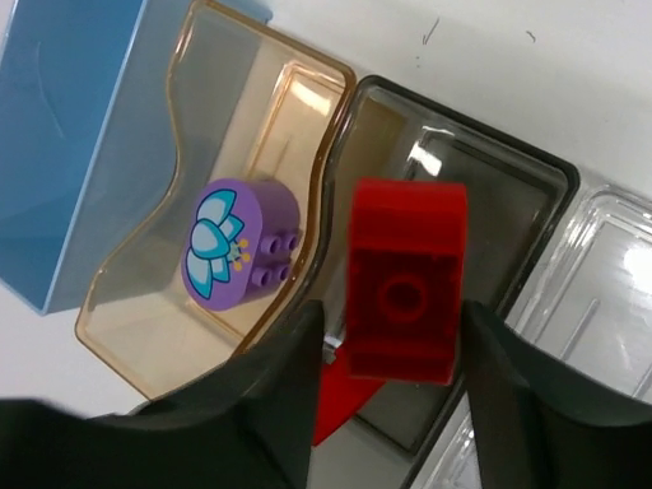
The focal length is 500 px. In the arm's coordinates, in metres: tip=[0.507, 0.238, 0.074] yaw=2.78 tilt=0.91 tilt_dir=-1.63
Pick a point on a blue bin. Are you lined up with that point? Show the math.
Blue bin: pixel (79, 136)
Spot straight below the gripper: (392, 310)
Error right in the image ~ -0.204 m
Error up in the image ~ 0.078 m
Image right, in the arm's axes = (cos(yaw), sin(yaw)) = (cos(2.78), sin(2.78)) = (-0.935, 0.354)
Image up, in the arm's axes = (-sin(yaw), cos(yaw)) = (-0.354, -0.935)
Move = error right * image right + error up * image up = -0.204 * (-0.935, 0.354) + 0.078 * (-0.354, -0.935) = (0.163, -0.145) m
Goal = tip + move = (0.507, 0.238) + (0.163, -0.145) = (0.670, 0.093) m
Length of the move = sqrt(0.163**2 + (-0.145)**2) = 0.218 m
Lined up (within 0.02 m)? 0.218 >= 0.02, so no
